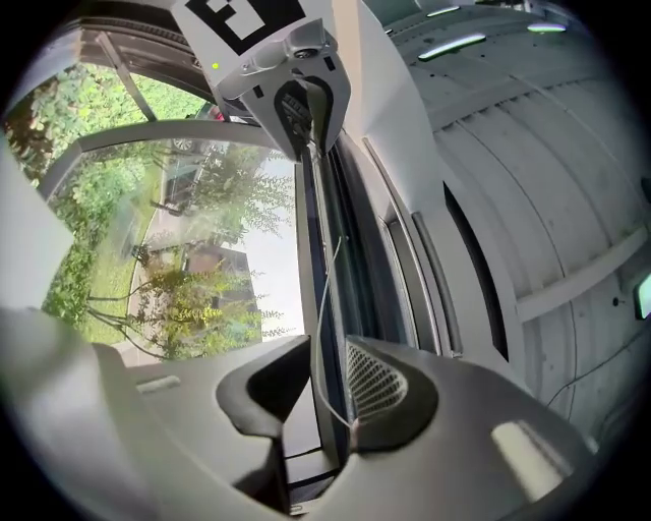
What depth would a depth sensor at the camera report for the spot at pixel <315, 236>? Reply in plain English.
Somewhere near 24.5 cm.

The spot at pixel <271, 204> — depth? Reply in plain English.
Its depth is about 27.7 cm.

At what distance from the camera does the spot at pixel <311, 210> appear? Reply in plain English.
I'd estimate 26.4 cm.

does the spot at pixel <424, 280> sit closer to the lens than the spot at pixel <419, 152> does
yes

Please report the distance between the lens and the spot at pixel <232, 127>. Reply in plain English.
Depth: 27.6 cm.

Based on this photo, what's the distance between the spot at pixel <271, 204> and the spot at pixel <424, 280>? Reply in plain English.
Best guess: 31.2 cm.

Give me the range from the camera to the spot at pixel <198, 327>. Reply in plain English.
About 15.7 cm.

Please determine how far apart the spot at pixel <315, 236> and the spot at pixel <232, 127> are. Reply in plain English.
Looks like 36.0 cm.

